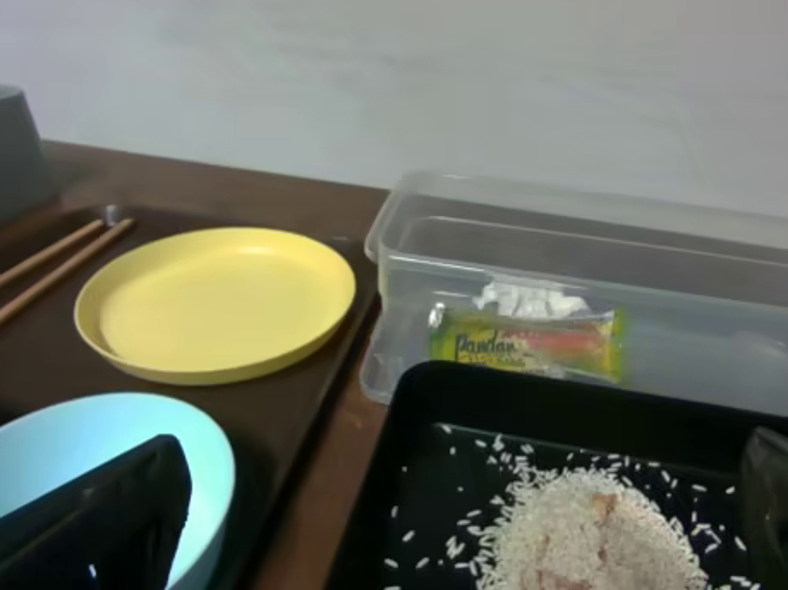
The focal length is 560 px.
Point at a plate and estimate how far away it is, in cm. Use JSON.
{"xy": [222, 301], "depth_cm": 40.5}
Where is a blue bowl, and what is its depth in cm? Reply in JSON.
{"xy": [66, 438], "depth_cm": 25.1}
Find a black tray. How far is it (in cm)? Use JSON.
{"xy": [584, 421], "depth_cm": 30.6}
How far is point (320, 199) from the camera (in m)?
0.587
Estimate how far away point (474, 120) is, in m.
0.569
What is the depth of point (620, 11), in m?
0.496
